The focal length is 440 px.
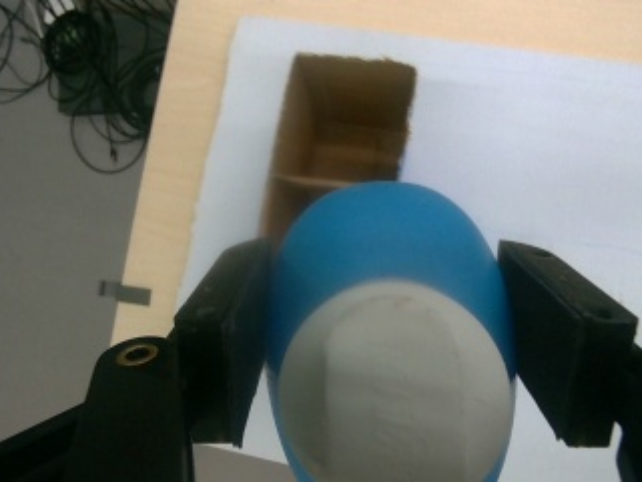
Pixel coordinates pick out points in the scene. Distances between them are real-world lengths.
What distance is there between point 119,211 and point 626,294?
1251mm

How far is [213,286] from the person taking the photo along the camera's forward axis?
0.266 feet

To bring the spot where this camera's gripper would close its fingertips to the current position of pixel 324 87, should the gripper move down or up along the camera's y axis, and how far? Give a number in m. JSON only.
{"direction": "up", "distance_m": 0.144}

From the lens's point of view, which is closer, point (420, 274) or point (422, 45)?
point (420, 274)

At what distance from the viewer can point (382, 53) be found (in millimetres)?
506

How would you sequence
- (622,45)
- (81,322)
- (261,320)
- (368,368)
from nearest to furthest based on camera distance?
(368,368) < (261,320) < (622,45) < (81,322)

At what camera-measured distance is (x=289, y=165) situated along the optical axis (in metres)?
0.381

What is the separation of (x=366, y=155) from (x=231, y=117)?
17.0cm

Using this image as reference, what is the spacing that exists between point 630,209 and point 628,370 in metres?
0.487

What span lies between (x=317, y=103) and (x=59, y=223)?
1175 mm

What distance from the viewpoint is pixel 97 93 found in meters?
1.318

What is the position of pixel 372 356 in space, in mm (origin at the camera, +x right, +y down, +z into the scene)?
(7, 17, 62)

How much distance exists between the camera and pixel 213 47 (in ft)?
1.759

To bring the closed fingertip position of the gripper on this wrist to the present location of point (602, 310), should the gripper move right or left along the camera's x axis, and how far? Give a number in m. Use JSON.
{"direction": "right", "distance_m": 0.031}

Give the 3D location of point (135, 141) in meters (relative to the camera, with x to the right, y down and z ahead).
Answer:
(-0.547, -0.294, 1.303)

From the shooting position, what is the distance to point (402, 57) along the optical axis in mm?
503

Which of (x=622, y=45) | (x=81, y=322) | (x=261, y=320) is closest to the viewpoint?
(x=261, y=320)

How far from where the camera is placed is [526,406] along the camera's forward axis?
1.498ft

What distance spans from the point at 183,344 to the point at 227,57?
0.529m

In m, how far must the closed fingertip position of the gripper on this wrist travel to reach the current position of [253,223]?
0.407

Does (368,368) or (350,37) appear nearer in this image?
(368,368)

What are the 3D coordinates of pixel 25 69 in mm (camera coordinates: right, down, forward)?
(-917, -534, 1378)

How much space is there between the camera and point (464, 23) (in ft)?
1.634

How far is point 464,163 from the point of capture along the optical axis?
0.483 m

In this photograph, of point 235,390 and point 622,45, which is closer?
point 235,390

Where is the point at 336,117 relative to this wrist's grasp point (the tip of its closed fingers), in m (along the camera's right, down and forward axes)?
(0.001, -0.138, 0.350)

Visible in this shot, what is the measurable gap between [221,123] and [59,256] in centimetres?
103.2
